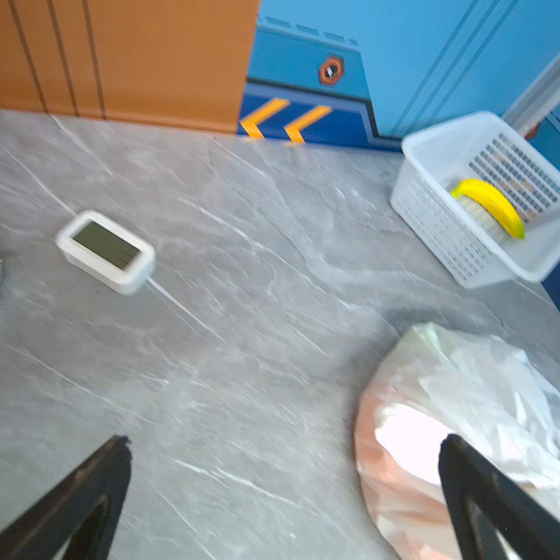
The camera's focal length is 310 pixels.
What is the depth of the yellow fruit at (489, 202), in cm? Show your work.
True span ≈ 14.1 cm
Edge pixels: (460, 182), (523, 225)
Apparent span = √((523 − 460)² + (225 − 182)²) = 76 px
Distance = focal length × true span ÷ apparent span = 310 × 14.1 ÷ 76 = 57.5 cm
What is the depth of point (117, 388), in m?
0.299
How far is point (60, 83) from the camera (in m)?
0.425
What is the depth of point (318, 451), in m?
0.327
